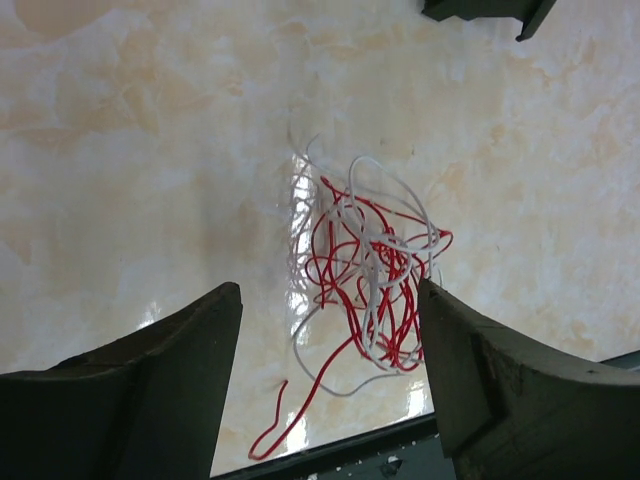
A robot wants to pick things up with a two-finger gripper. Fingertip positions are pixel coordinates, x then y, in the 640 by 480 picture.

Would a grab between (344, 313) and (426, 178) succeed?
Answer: No

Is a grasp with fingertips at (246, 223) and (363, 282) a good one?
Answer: No

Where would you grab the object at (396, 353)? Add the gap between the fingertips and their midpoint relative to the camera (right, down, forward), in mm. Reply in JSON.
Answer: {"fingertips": [[349, 363], [408, 225]], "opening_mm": 77, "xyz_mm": [28, 27, 200]}

